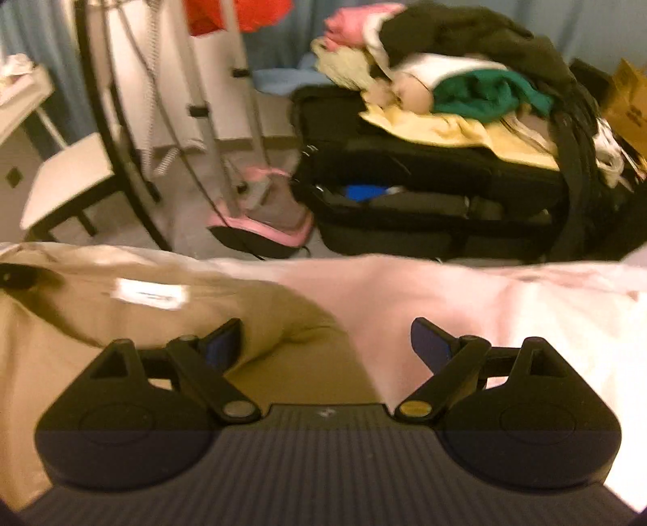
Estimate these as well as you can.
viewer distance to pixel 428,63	20 inches
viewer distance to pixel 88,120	40 inches
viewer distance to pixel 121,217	43 inches
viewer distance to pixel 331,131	23 inches
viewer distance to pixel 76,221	44 inches
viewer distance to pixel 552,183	20 inches
